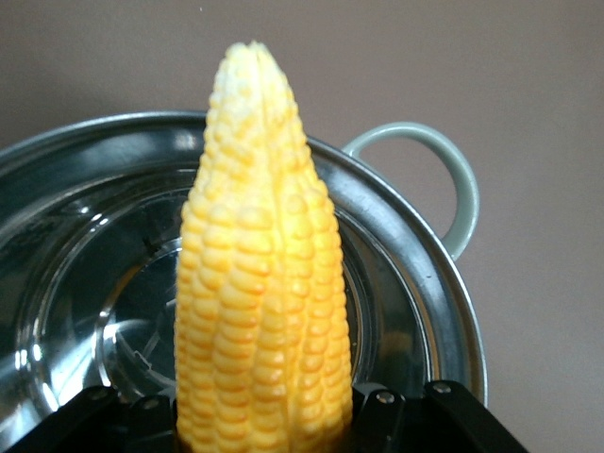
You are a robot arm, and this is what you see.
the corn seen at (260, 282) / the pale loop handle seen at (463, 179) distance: 4.4 in
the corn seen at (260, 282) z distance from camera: 3.4 in
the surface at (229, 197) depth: 3.5 in
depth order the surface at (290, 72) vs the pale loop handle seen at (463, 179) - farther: the surface at (290, 72)
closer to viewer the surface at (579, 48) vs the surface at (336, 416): the surface at (336, 416)
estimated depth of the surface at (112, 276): 7.9 in
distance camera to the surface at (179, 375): 3.8 in
